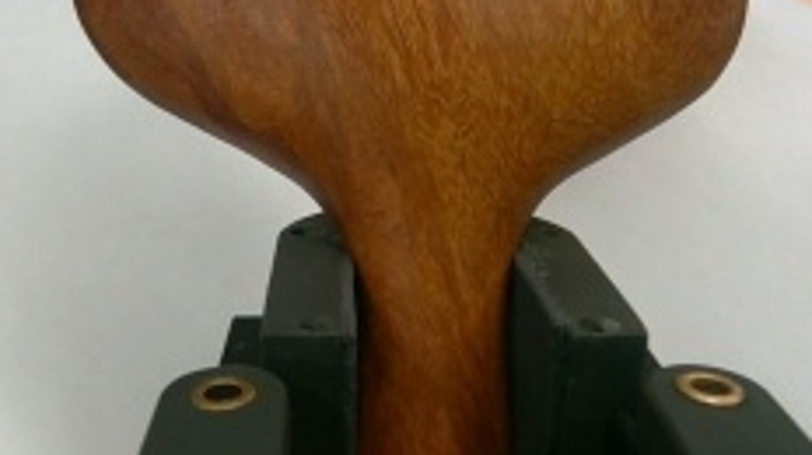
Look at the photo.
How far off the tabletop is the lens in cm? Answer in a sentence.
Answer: It's 17 centimetres up.
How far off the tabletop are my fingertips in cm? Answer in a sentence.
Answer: The tips are 8 centimetres up.
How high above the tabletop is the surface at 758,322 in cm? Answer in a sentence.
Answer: It's 0 centimetres up.
